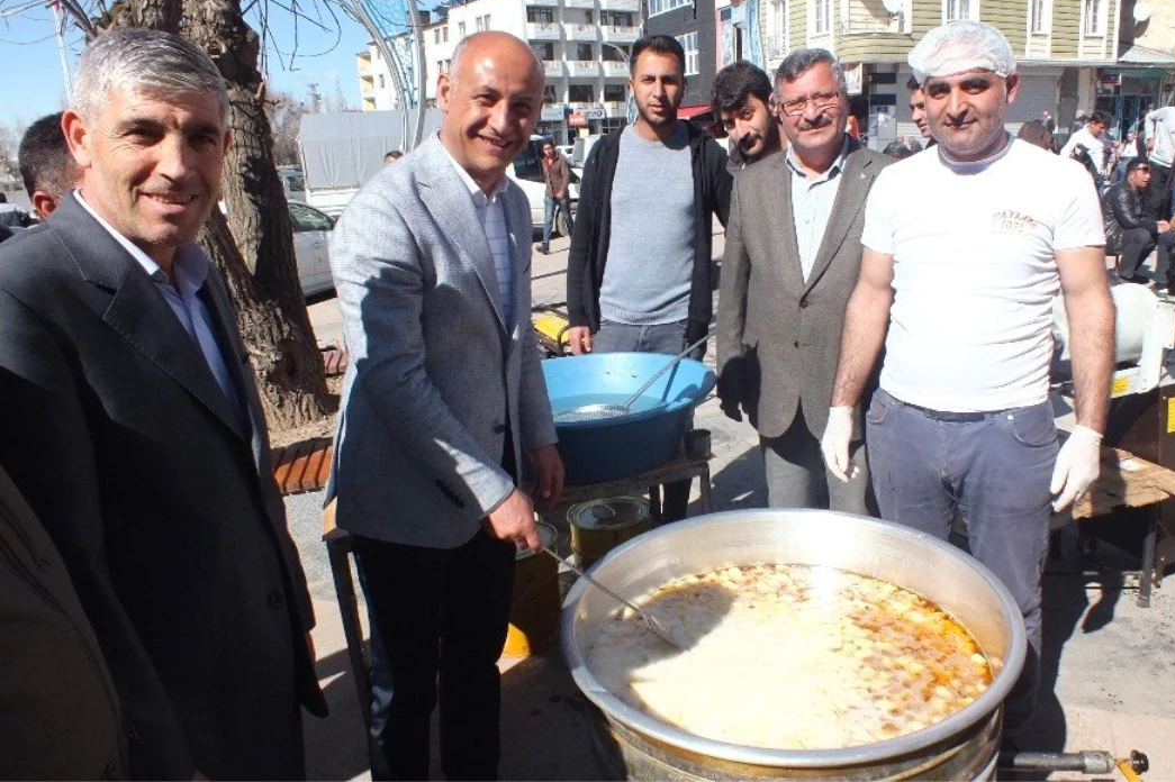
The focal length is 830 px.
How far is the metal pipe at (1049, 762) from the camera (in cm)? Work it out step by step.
Endpoints: (998, 762), (1115, 762)
Physical size ≈ 30.1 cm
Size in pixels = 1115 - 998 = 117 px
Depth = focal length * physical size / size in pixels = 830 * 30.1 / 117 = 213.5 cm
